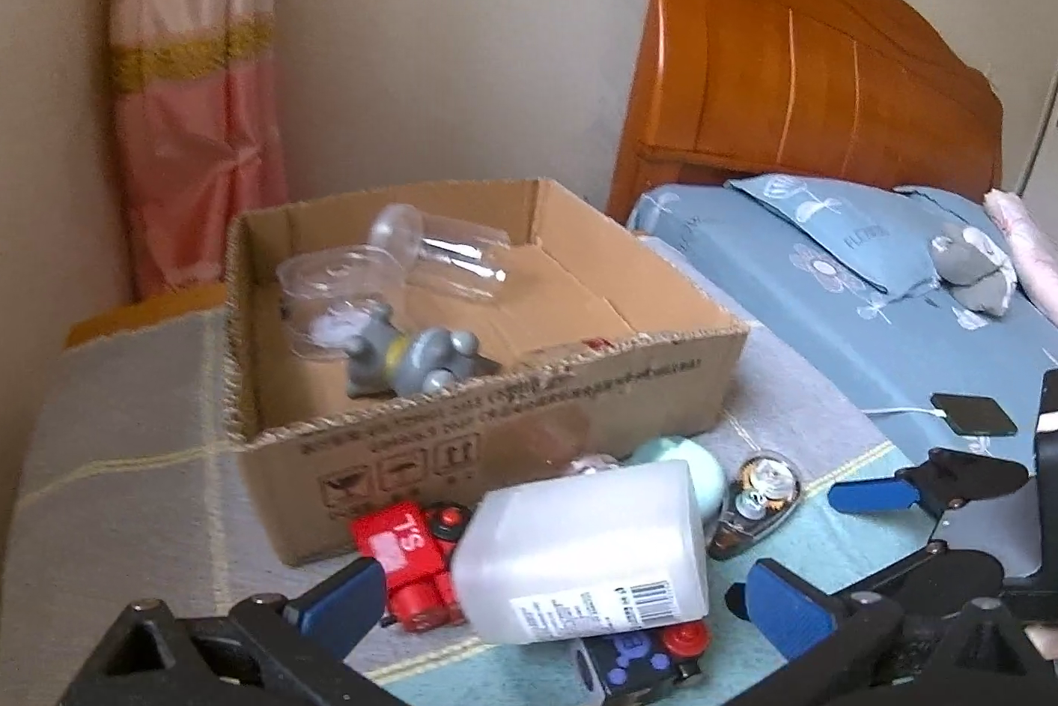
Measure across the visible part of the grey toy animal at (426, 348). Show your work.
Real size ≈ 6.6 cm
Edges: (345, 351), (478, 347)
Size in pixels = √((478 − 345)² + (351 − 347)²) = 133 px
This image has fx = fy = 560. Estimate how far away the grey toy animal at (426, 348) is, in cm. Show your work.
Depth = focal length × real size / size in pixels = 560 × 6.6 / 133 = 27.8 cm
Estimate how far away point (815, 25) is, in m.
0.939
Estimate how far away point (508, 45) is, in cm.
88.0
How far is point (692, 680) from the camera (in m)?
0.203
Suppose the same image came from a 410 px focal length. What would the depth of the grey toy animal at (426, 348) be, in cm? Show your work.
Depth = focal length × real size / size in pixels = 410 × 6.6 / 133 = 20.3 cm
